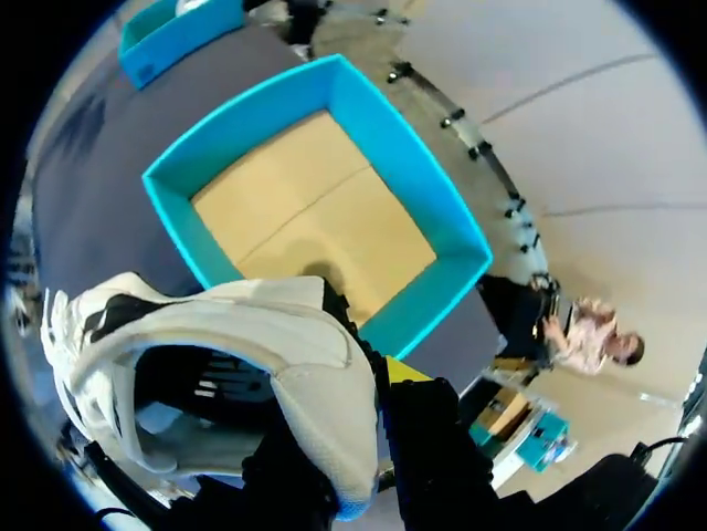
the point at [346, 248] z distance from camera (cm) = 37.4
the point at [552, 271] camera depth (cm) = 164.8
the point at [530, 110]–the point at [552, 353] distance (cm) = 134.0
